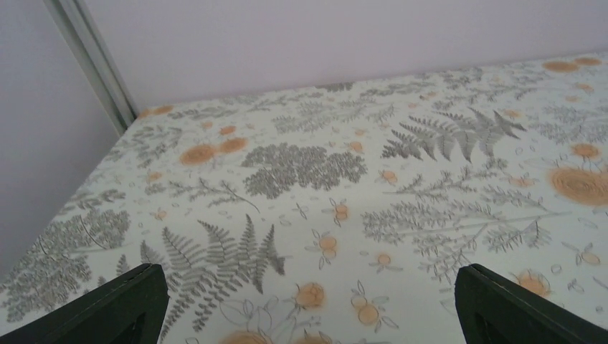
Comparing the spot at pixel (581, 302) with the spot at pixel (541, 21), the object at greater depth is the spot at pixel (541, 21).
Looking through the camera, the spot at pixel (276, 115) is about 41 centimetres away.
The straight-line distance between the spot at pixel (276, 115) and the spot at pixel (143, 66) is 22 centimetres.
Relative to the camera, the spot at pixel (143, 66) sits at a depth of 45 centimetres.
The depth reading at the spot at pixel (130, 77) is 46 centimetres.
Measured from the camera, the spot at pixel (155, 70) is 45 centimetres away.
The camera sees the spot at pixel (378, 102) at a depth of 40 centimetres.
